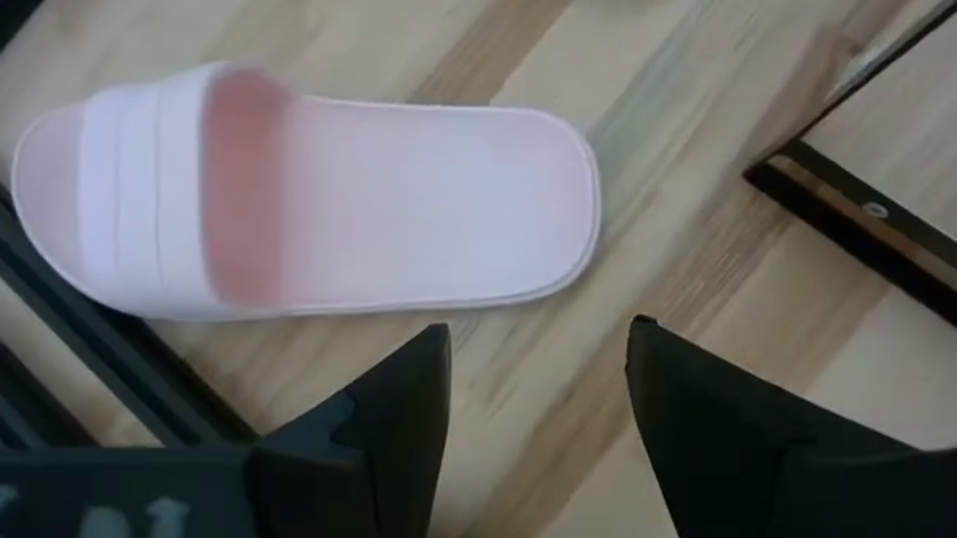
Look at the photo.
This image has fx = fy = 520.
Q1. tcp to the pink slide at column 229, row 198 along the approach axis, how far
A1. 0.086 metres.

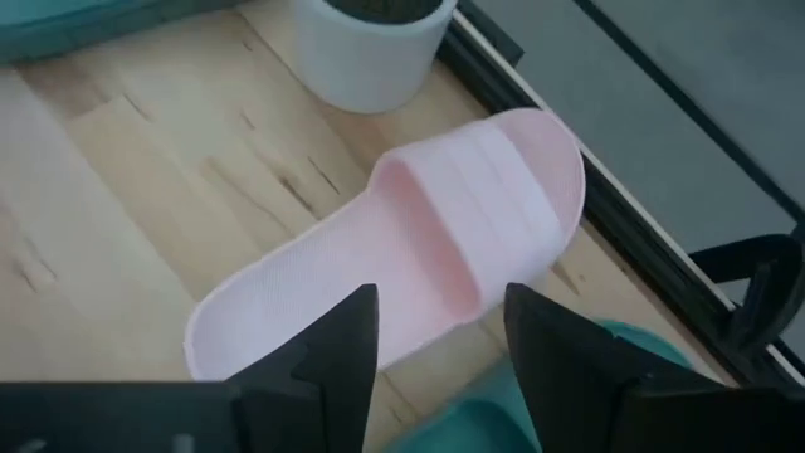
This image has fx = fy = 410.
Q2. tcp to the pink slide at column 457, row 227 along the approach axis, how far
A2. 0.086 metres.

